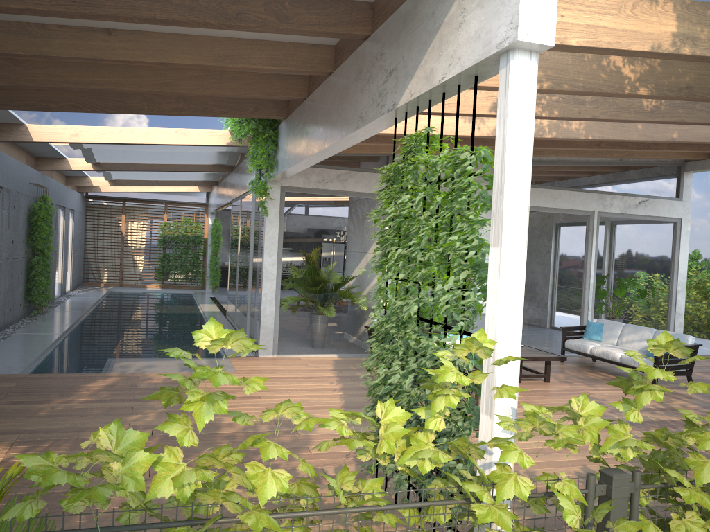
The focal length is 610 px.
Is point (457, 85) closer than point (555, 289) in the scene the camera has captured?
Yes

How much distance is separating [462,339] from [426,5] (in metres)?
2.28

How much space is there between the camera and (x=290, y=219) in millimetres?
9553

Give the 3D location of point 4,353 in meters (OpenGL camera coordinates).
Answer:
(-5.00, -1.25, -8.77)

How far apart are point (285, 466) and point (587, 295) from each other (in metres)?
8.01

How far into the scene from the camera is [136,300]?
58.0 feet

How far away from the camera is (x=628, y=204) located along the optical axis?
37.2 feet

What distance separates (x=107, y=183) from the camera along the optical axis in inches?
697

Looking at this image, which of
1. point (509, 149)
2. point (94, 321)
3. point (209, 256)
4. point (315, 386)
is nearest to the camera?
point (509, 149)

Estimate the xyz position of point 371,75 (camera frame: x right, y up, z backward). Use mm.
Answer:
(125, 1460, -4699)

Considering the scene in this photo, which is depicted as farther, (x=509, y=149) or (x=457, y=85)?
(x=457, y=85)

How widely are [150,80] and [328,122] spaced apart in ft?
6.71

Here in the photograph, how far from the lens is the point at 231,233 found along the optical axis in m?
14.1

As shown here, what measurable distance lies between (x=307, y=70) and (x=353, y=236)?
14.1 feet

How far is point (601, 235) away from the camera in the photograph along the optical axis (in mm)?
11271

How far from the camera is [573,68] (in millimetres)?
5446

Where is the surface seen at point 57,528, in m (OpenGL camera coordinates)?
(-1.76, -1.55, -3.64)

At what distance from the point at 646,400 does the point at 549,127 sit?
640 cm

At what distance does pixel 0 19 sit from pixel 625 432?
5424 mm

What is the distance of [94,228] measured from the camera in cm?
2162

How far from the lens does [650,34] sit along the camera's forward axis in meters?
4.28

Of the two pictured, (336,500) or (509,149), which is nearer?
(509,149)

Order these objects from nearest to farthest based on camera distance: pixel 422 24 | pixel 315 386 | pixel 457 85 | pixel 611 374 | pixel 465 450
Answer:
pixel 465 450
pixel 457 85
pixel 422 24
pixel 315 386
pixel 611 374
